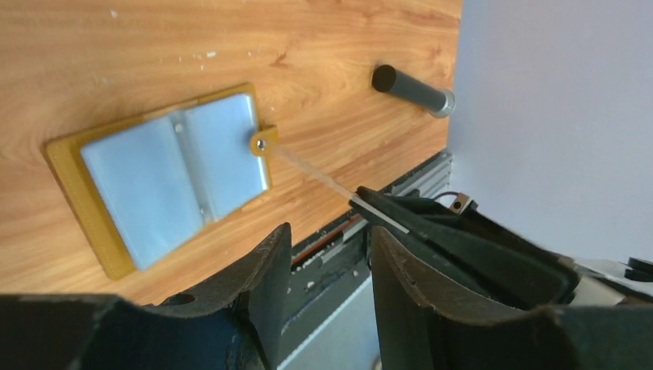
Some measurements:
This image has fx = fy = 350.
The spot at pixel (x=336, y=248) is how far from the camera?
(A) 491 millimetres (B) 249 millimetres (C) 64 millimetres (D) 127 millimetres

(A)

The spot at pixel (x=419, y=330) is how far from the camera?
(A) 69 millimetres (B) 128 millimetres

(A)

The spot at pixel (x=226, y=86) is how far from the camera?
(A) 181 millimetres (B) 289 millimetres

(B)

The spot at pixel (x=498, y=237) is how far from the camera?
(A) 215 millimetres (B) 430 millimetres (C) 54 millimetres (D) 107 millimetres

(A)

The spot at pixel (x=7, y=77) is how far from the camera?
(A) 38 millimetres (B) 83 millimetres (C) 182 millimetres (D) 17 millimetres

(C)

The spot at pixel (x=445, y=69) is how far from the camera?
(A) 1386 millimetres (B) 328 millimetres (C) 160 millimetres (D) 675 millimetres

(D)

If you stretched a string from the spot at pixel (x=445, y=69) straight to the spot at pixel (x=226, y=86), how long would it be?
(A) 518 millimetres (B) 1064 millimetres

(A)

